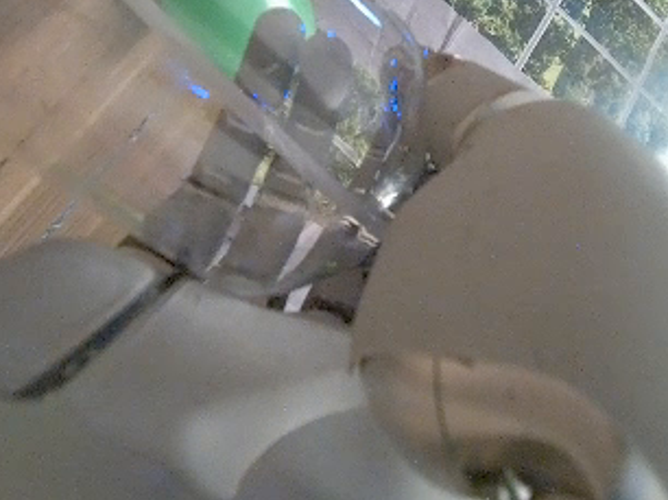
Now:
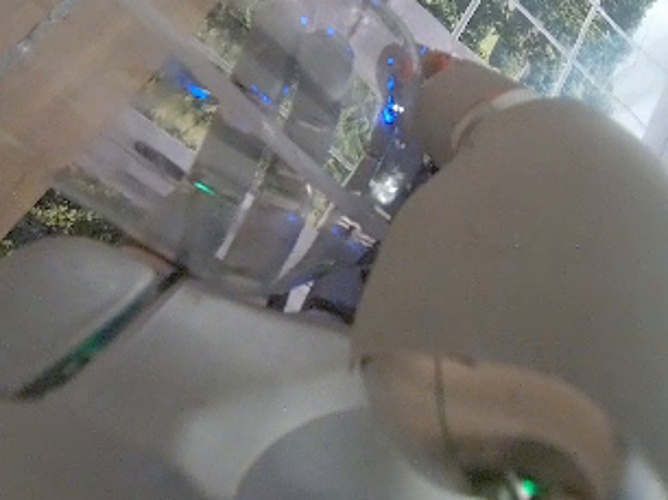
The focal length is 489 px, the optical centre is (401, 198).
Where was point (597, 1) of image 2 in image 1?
[666, 23]
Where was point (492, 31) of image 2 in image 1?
[556, 61]
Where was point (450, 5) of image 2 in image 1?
[514, 35]
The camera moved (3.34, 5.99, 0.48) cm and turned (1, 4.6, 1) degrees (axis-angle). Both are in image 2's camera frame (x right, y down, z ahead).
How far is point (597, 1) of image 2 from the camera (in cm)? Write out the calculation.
Same point in image 1: (666, 23)
Lens distortion: small, but non-square pixels can throw off triangulation
Estimated depth ≈ 91.4 cm
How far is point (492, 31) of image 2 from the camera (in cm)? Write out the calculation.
Same point in image 1: (556, 61)
Lens distortion: small, but non-square pixels can throw off triangulation
Estimated depth ≈ 80.3 cm
